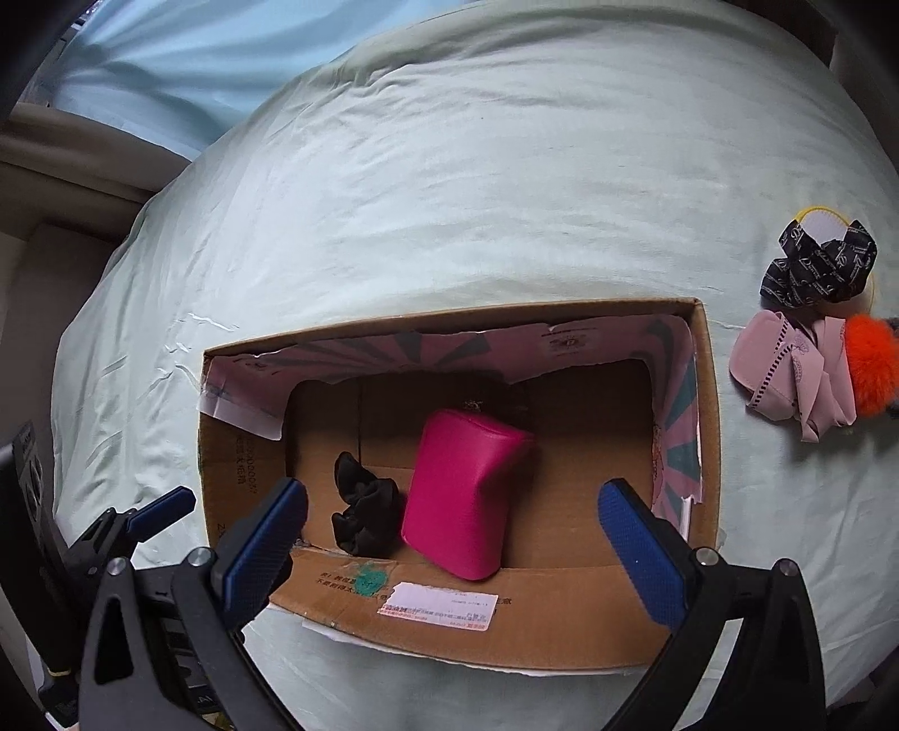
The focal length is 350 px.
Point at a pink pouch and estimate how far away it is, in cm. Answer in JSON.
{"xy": [457, 509], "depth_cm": 19.7}
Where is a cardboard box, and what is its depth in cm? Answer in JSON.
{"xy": [569, 610], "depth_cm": 15.0}
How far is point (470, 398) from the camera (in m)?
0.234
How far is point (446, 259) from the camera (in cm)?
25.8
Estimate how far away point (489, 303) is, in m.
0.242
